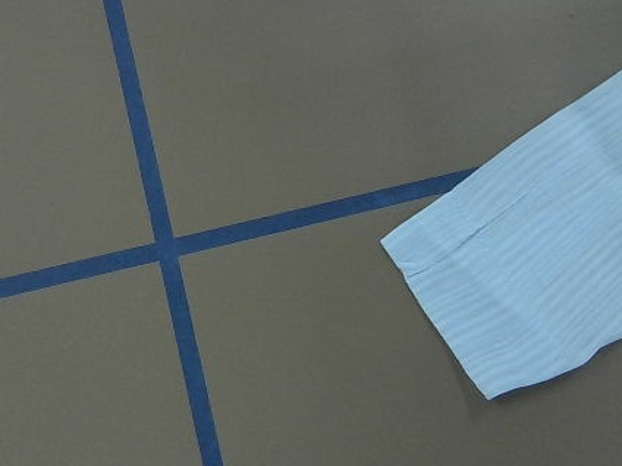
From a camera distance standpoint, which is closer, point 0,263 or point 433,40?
point 0,263

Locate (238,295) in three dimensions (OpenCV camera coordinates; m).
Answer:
(-0.038, 0.033, 0.360)

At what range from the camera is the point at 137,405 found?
34.8cm

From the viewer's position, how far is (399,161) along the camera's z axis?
0.378 m

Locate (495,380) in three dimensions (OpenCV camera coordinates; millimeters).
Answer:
(95, 76, 358)

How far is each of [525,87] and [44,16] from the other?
0.274m

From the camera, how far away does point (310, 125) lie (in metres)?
0.376

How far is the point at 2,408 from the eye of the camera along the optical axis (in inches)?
13.48

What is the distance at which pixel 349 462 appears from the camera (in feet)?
1.156

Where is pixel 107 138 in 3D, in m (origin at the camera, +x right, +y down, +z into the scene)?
(-0.110, -0.051, 0.366)

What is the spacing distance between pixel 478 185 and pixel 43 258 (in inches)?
9.32

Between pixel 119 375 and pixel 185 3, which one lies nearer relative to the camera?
pixel 119 375

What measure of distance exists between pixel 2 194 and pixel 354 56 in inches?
8.11

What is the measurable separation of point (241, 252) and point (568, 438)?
0.196 meters

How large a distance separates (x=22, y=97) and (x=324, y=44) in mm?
169

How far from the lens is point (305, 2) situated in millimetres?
386

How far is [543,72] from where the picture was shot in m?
0.392

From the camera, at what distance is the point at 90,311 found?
352mm

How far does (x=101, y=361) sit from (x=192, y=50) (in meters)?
0.175

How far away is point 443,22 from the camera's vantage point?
391mm
